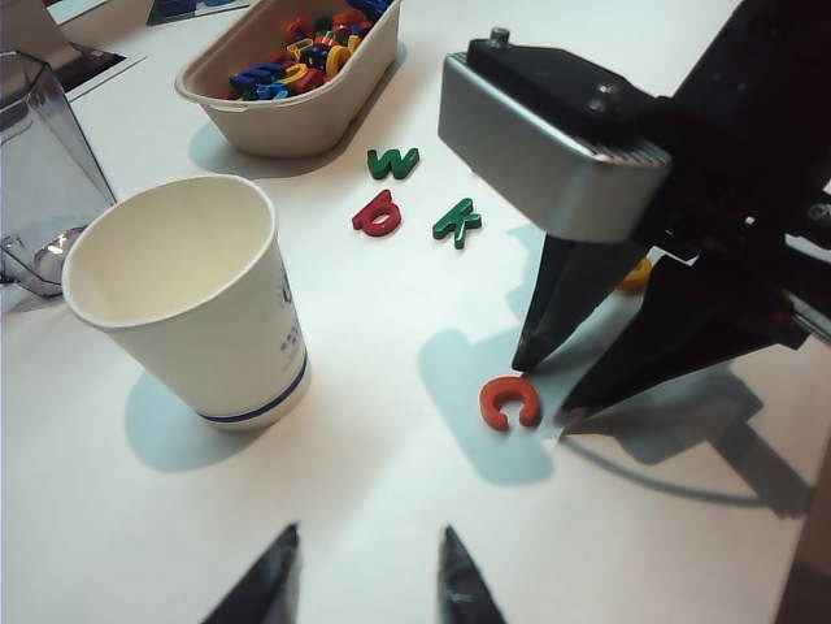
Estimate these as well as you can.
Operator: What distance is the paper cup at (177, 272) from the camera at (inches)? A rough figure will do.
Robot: ~10in
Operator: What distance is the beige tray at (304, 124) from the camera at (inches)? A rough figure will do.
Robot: ~14in
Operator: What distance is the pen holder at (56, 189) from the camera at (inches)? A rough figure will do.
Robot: ~11in
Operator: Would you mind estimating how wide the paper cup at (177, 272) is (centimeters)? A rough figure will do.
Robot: ~6cm
